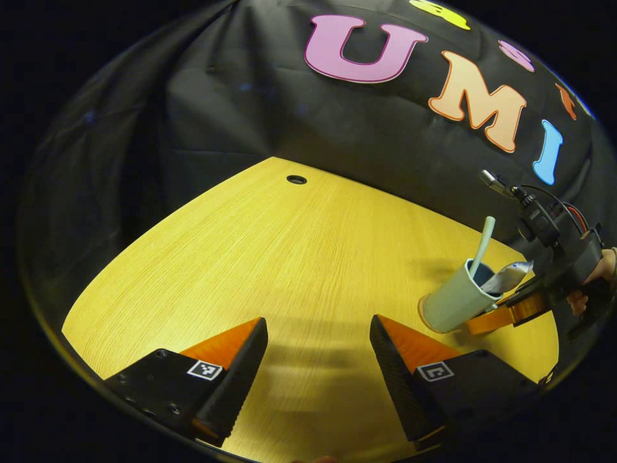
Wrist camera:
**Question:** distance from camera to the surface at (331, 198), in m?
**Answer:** 0.475 meters from the camera.

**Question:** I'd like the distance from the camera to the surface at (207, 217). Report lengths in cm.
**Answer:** Close to 31.8 centimeters.

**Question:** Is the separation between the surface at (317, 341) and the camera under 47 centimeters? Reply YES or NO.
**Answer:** YES

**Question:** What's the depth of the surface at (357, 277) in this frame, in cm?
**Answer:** Looks like 28.9 centimeters.

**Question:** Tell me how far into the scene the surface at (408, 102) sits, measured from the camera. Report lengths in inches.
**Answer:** 15.6 inches from the camera.

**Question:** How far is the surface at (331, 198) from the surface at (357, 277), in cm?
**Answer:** 25.0 centimeters or so.

